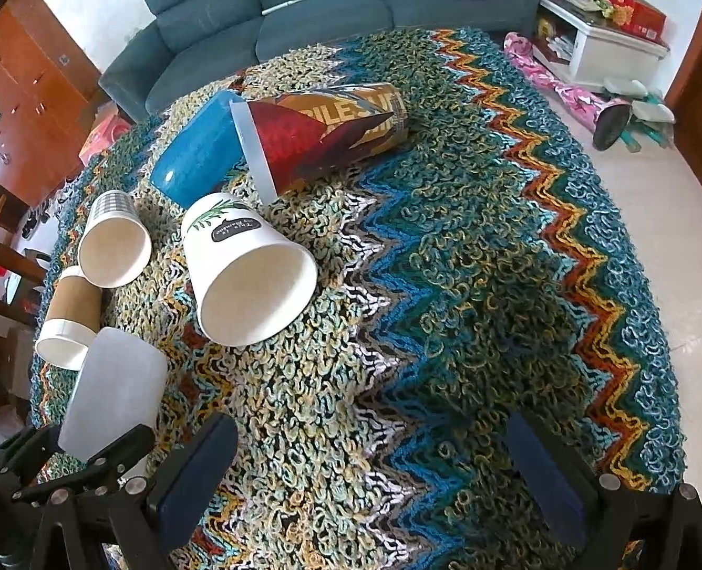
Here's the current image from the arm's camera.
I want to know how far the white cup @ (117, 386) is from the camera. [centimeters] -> Somewhere near 15.3 cm.
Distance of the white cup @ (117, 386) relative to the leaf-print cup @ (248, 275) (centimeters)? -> That's roughly 11.0 cm.
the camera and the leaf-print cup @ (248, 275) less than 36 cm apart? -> yep
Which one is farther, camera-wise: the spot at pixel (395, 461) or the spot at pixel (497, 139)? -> It's the spot at pixel (497, 139).
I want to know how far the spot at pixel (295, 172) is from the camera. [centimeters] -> Close to 19.8 cm.
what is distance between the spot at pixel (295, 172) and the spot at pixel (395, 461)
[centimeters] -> Somewhere around 18.3 cm.
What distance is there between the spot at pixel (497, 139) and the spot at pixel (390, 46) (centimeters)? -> That's roughly 21.1 cm.
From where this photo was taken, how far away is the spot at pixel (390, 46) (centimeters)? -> Estimated at 31.8 cm.
